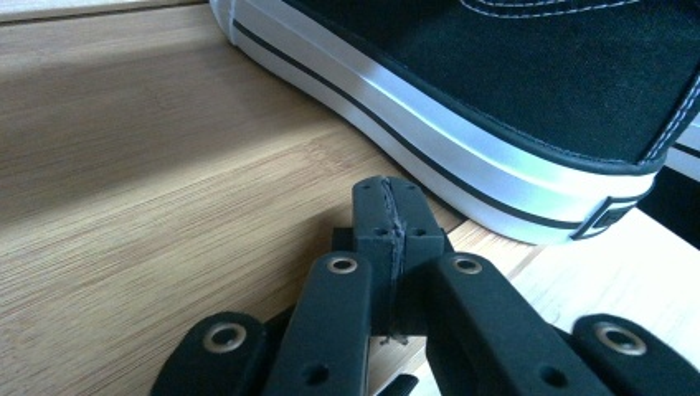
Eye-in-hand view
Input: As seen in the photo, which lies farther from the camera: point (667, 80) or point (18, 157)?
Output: point (18, 157)
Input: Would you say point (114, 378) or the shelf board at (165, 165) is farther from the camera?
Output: shelf board at (165, 165)
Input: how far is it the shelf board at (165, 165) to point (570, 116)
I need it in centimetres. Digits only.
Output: 12.2
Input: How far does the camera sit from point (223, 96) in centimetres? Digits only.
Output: 14.8
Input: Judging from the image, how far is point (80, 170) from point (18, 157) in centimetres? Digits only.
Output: 1.9
